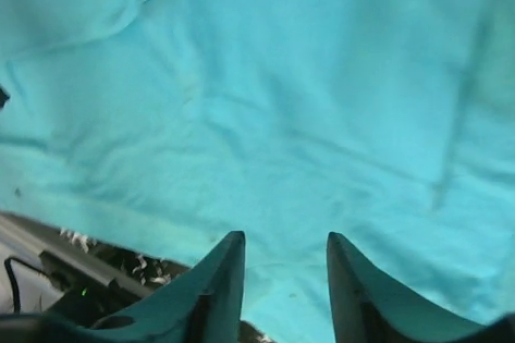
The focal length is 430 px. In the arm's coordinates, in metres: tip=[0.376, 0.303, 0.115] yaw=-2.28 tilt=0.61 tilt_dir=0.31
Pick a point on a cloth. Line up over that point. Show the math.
Cloth: at (409, 88)
Where the gripper would land: (383, 135)
Gap right in the image ≈ 0.011 m
Gap up in the image ≈ 0.028 m
Image right, in the arm's axes = (cos(yaw), sin(yaw)) = (cos(-2.28), sin(-2.28)) = (-0.651, -0.759)
Image up, in the arm's axes = (-sin(yaw), cos(yaw)) = (0.759, -0.651)
Move = gap right × image right + gap up × image up = 0.011 × (-0.651, -0.759) + 0.028 × (0.759, -0.651) = (0.014, -0.027) m
Goal = tip + move = (0.376, 0.303) + (0.014, -0.027) = (0.390, 0.276) m
Distance to move = √(0.014² + (-0.027)²) = 0.030 m
Lined up before moving (within 0.02 m)? 0.030 ≥ 0.02, so no
